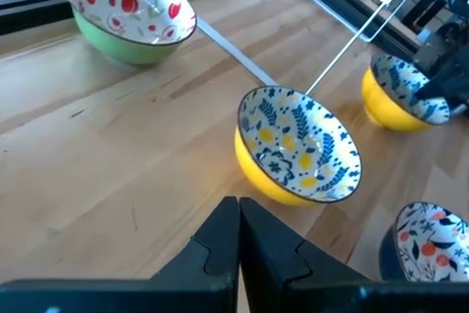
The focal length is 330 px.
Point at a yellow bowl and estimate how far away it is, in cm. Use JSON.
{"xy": [393, 79], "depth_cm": 46.3}
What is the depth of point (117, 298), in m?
0.034
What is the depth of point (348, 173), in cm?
28.6
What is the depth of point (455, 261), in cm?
29.7
